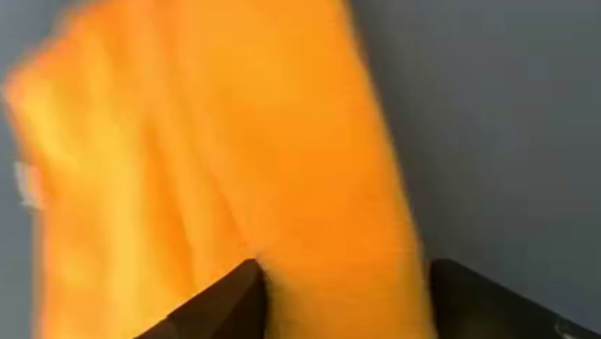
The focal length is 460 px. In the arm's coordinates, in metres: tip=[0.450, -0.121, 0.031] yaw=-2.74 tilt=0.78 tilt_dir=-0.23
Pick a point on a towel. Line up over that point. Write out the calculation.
Towel: at (254, 119)
Going straight down, the gripper lands at: (351, 283)
Gap right in the image ≈ -0.022 m
Gap up in the image ≈ 0.042 m
Image right, in the arm's axes = (cos(yaw), sin(yaw)) = (cos(-2.74), sin(-2.74)) = (-0.920, -0.391)
Image up, in the arm's axes = (-sin(yaw), cos(yaw)) = (0.391, -0.920)
Move = gap right × image right + gap up × image up = -0.022 × (-0.920, -0.391) + 0.042 × (0.391, -0.920) = (0.037, -0.030) m
New position = tip + move = (0.450, -0.121) + (0.037, -0.030) = (0.487, -0.151) m
Distance to move = √(0.037² + (-0.030)²) = 0.048 m
Lined up before moving (within 0.02 m)? 0.048 ≥ 0.02, so no
